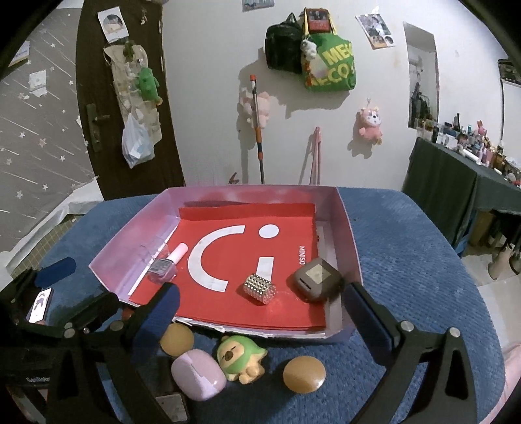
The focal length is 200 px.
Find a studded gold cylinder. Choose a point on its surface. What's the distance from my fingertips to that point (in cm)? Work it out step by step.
Where the fingertips would meet: pixel (262, 281), depth ≈ 12.9 cm
Studded gold cylinder: pixel (256, 286), depth ≈ 21.6 cm
Ahead = object depth - fingertip depth = 21.6 - 12.9 = 8.7 cm
Right of the fingertips ≈ -0.7 cm
Down from the fingertips ≈ 3.0 cm
Total distance = sqrt(ahead^2 + right^2 + down^2) = sqrt(8.7^2 + (-0.7)^2 + 3.0^2) = 9.2 cm
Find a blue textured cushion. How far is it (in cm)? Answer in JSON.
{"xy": [413, 273], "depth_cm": 22.0}
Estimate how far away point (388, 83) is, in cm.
86.7
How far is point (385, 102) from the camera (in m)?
0.954
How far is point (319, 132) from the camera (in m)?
1.156
